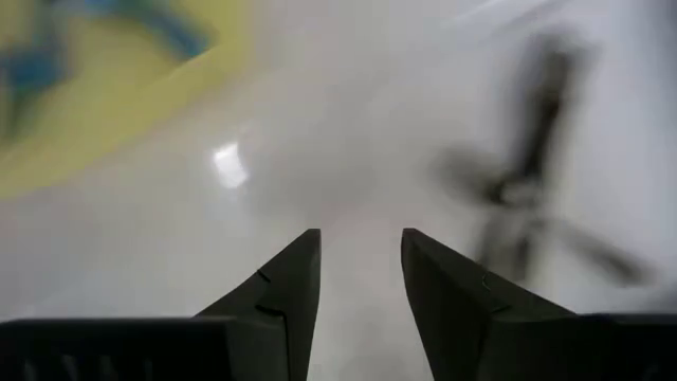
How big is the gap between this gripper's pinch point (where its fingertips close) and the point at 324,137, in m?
0.138

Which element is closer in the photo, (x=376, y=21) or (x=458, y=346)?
(x=458, y=346)

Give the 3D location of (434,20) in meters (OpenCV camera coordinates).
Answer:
(0.066, -0.116, 0.235)

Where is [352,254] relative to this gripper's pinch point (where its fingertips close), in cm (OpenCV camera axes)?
(0.0, 2.7, 13.4)

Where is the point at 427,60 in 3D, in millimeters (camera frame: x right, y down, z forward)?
(62, -89, 236)

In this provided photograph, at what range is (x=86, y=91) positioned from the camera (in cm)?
21.8

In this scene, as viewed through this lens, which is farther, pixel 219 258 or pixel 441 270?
pixel 219 258

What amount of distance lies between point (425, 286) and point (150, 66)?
0.220 meters

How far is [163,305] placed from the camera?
0.235 m

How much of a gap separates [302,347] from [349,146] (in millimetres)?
176

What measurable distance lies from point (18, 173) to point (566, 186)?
1.238 feet

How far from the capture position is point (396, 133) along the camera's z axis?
0.238 meters

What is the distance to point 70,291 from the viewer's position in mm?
229

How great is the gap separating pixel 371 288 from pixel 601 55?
0.237 m

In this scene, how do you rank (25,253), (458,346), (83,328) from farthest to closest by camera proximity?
1. (25,253)
2. (458,346)
3. (83,328)

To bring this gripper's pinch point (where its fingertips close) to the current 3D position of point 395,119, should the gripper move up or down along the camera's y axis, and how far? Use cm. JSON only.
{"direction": "up", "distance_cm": 6.8}

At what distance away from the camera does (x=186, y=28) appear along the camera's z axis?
0.220m

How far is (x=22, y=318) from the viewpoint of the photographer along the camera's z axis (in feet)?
0.747

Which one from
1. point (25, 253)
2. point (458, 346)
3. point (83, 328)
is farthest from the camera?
point (25, 253)

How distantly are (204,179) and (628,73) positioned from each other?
1.029 ft

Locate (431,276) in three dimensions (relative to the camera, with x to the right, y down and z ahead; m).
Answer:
(0.023, 0.022, 0.085)

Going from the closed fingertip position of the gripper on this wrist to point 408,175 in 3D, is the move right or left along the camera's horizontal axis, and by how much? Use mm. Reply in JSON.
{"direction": "right", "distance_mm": 39}

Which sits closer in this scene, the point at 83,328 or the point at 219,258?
the point at 83,328

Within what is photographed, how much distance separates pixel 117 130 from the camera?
222mm

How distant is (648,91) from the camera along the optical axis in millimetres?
252

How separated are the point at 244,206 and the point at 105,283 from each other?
10.7 centimetres

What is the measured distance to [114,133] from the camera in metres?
0.222
